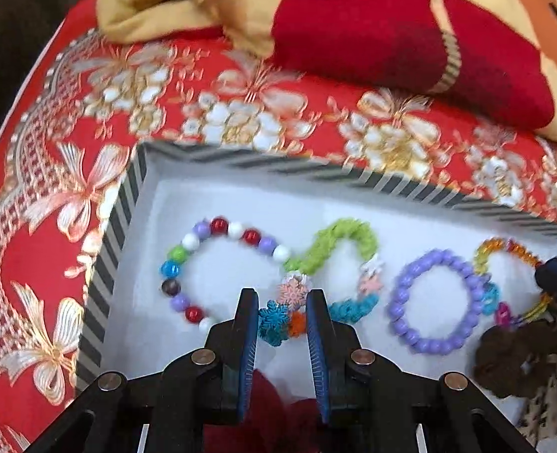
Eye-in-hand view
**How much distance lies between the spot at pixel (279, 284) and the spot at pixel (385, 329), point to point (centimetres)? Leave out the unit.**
6.5

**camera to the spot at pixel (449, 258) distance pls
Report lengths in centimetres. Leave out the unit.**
17.1

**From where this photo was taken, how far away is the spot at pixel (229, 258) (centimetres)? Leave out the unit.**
16.3

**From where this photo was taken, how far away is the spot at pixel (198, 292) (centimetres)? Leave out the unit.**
15.5

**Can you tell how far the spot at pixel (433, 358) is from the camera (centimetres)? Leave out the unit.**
15.6

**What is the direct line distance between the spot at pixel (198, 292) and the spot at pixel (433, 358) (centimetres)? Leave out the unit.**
14.2

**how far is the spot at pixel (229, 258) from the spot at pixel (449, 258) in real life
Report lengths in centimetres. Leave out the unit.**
13.4

